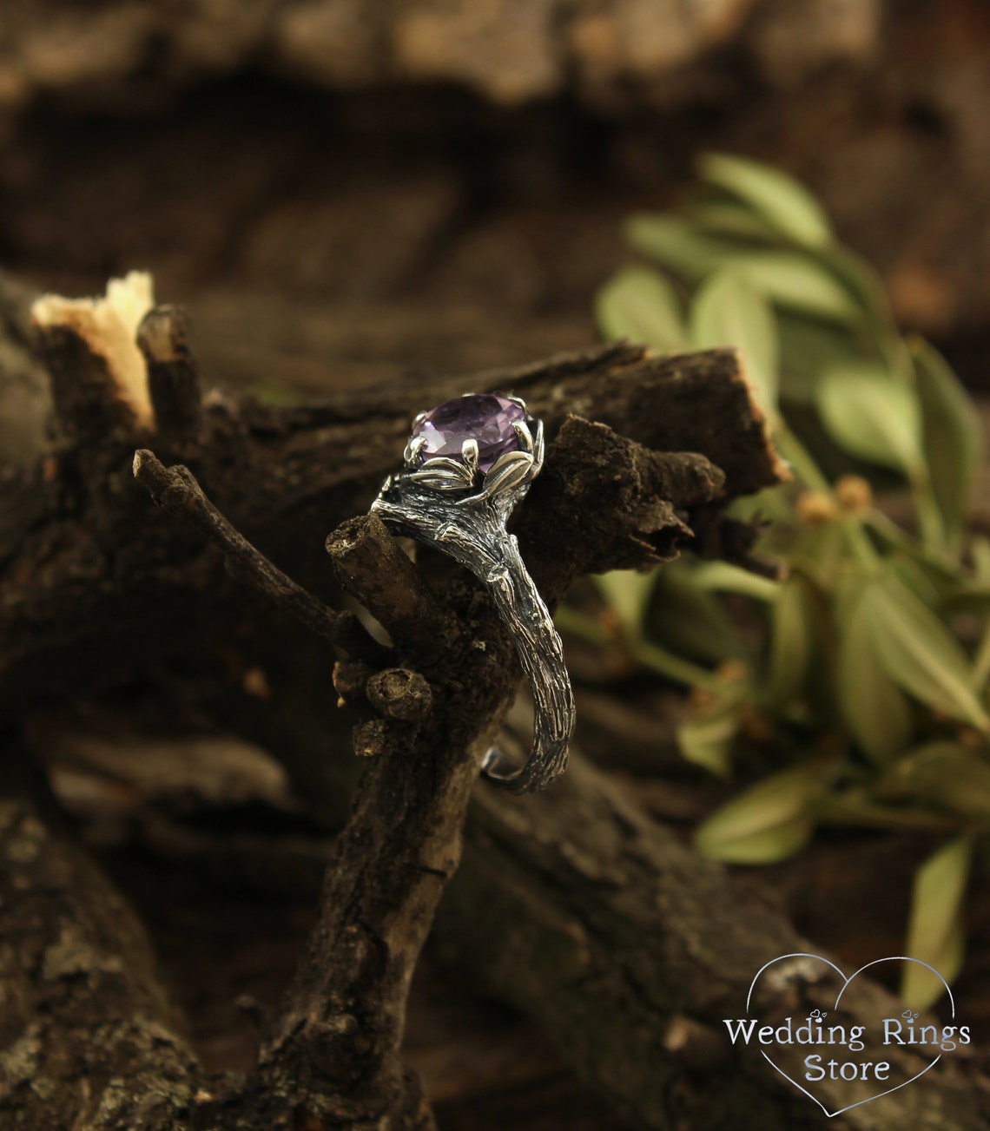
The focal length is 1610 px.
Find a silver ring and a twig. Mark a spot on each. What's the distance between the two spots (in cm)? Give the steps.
Silver ring: at (473, 533), depth ≈ 10.6 cm
Twig: at (251, 559), depth ≈ 10.2 cm
Gap across the image ≈ 1.4 cm
Depth gap = 10.6 - 10.2 = 0.4 cm
Distance = √(gap across the image² + depth gap²) = √(1.4² + 0.4²) = 1.5 cm
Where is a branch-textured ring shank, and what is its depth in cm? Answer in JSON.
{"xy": [511, 604], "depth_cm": 10.5}
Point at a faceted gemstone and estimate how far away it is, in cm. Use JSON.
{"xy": [471, 426], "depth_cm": 10.9}
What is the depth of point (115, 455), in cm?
12.6
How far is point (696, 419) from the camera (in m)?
0.12
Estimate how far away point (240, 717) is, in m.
0.15
